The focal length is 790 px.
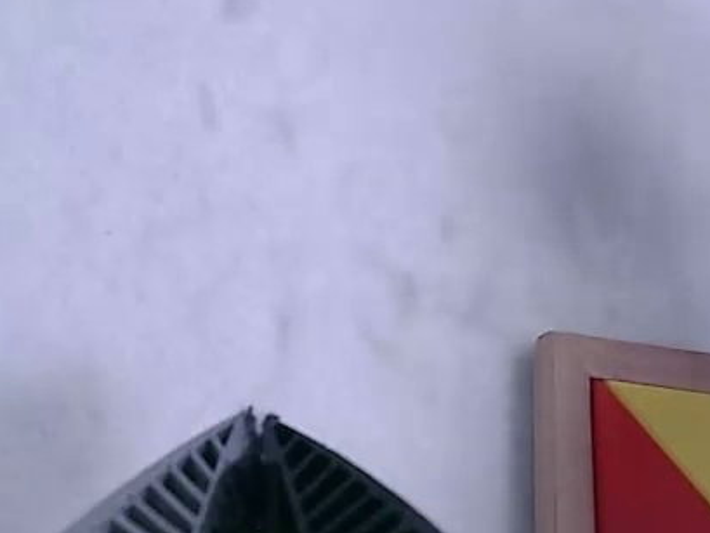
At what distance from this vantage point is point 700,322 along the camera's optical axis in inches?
7.39

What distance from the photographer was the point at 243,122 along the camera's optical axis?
0.172 m

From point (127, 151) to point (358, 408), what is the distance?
0.072 metres

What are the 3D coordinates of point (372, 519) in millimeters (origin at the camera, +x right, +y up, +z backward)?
(2, -33, -103)

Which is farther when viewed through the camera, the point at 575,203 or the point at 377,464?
the point at 575,203

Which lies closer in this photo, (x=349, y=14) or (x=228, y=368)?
(x=228, y=368)

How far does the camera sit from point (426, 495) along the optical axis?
6.24 inches

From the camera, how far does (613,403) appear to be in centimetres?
16.7

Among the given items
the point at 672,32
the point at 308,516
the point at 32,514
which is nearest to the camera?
the point at 308,516

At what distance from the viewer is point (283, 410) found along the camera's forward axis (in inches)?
6.10

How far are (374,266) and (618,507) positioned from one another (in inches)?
2.67

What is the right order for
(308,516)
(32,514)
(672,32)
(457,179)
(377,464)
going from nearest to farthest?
1. (308,516)
2. (32,514)
3. (377,464)
4. (457,179)
5. (672,32)

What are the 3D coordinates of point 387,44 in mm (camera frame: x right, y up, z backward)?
(8, 52, -188)

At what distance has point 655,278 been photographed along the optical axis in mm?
188

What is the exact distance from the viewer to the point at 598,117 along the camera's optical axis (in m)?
0.197

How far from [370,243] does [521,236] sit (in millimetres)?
35

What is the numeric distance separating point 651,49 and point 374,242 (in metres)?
0.092

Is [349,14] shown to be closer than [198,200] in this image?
No

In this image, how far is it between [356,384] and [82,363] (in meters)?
0.055

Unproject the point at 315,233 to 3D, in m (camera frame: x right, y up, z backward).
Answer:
(-0.009, 0.007, -0.168)

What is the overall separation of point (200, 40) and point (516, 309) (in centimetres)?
9.2

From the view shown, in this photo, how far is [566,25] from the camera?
0.203m

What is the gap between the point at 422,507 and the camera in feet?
0.511
